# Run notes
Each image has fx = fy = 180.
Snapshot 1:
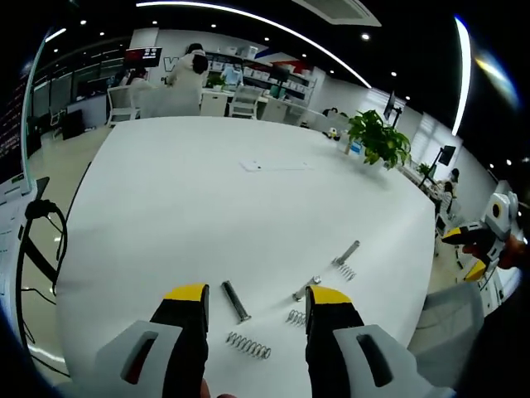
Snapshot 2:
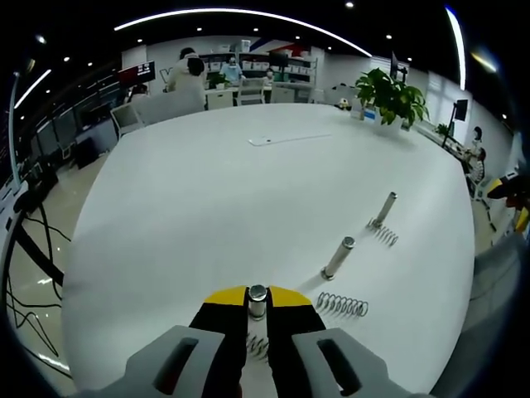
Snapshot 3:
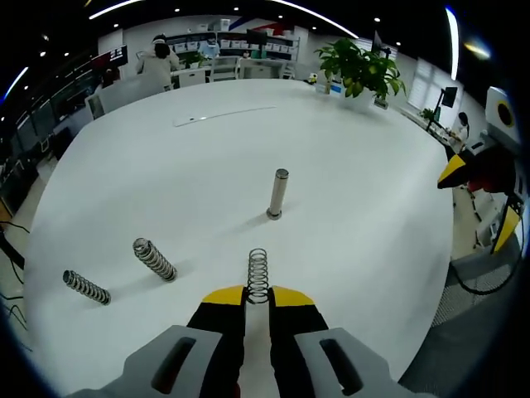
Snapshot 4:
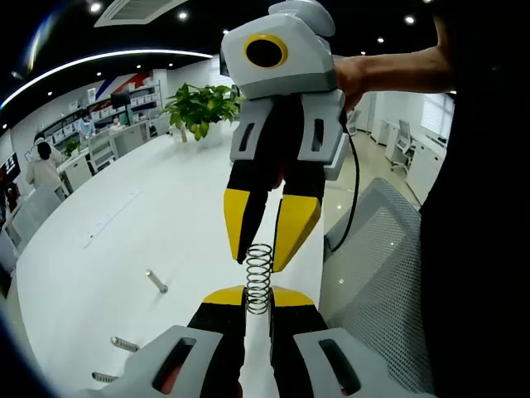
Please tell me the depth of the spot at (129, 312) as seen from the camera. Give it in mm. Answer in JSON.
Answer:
{"value_mm": 195}
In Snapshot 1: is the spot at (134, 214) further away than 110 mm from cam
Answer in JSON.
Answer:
{"value": true}
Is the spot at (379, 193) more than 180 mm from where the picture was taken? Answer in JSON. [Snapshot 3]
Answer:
{"value": true}
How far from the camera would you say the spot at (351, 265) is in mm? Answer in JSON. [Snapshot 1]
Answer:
{"value_mm": 293}
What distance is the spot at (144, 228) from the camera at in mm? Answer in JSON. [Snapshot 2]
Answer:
{"value_mm": 211}
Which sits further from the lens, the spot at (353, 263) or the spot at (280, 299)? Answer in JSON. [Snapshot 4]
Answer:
{"value": "spot at (353, 263)"}
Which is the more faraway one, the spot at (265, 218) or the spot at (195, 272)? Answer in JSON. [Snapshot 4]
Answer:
{"value": "spot at (265, 218)"}
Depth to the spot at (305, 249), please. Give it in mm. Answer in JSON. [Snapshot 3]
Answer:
{"value_mm": 166}
